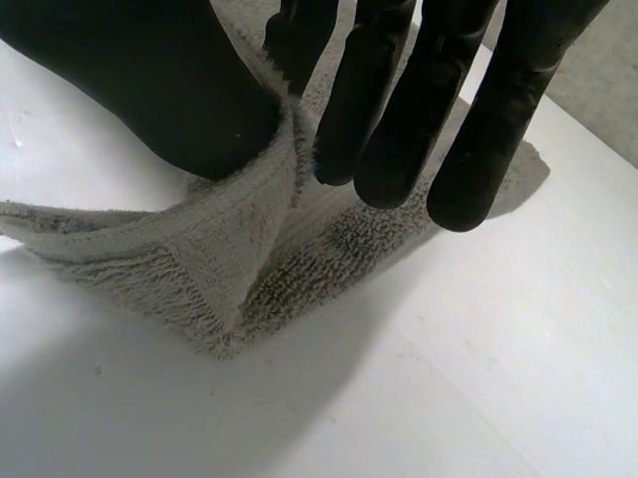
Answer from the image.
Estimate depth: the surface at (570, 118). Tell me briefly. It's 59.7 centimetres away.
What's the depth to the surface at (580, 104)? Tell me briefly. It's 59.9 centimetres away.
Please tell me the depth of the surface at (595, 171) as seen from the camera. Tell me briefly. Estimated at 49.8 centimetres.
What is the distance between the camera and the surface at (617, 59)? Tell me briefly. Around 55.9 centimetres.
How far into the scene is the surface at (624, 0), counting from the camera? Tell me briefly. Somewhere near 53.5 centimetres.
